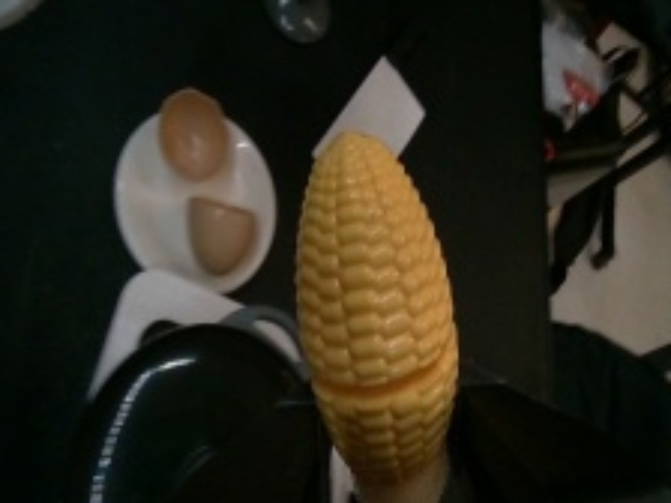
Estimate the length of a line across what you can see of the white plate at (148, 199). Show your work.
True size ≈ 10.1 cm
Edge pixels: (116, 197), (274, 210)
Apparent size = √((274 - 116)² + (210 - 197)²) = 159 px
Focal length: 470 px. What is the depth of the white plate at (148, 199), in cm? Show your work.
Depth = focal length × true size / apparent size = 470 × 10.1 / 159 = 29.9 cm
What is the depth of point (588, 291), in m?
1.537
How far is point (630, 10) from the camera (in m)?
0.586
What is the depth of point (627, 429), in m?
0.597
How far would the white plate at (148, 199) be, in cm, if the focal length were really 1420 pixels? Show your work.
Depth = focal length × true size / apparent size = 1420 × 10.1 / 159 = 90.2 cm
